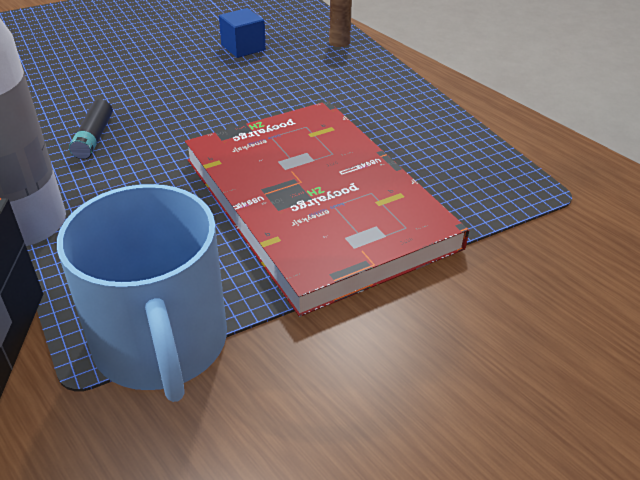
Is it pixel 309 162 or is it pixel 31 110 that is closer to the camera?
pixel 31 110

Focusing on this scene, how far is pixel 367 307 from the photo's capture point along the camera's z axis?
44.7cm

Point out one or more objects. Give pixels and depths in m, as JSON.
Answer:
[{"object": "block", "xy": [242, 32], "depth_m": 0.681}, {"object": "book", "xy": [322, 205], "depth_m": 0.491}]

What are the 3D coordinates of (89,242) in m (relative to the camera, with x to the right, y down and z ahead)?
(-0.133, 0.001, 0.395)

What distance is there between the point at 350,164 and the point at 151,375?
0.23m

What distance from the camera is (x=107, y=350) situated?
37.6 cm

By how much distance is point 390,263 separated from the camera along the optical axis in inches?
17.90

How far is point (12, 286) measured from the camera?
0.40 meters

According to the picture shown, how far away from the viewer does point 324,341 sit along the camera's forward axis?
425mm

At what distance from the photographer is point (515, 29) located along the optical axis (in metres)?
2.81

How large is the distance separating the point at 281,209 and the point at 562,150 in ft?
0.85

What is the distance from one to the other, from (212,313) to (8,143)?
175 millimetres

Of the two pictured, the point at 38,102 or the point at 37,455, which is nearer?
the point at 37,455

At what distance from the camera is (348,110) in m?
0.62

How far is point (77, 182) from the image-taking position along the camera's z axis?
21.18 inches

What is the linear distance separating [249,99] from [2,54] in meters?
0.26

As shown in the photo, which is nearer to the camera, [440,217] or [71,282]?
[71,282]

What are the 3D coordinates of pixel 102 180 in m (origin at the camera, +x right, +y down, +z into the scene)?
(-0.171, -0.047, 0.540)
